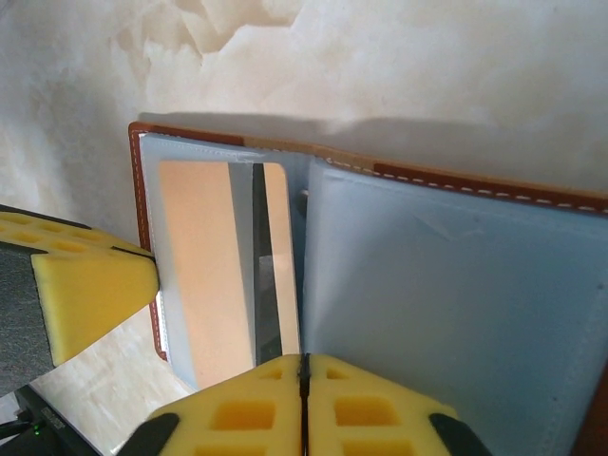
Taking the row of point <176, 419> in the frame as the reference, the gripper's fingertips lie above it.
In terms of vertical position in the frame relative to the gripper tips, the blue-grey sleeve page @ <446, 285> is further up.
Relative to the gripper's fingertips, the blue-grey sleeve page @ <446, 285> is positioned 2.6 cm right, 3.3 cm up and 1.1 cm back.
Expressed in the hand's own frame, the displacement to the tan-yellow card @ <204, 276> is 3.1 cm left, 1.0 cm up and 3.0 cm forward.
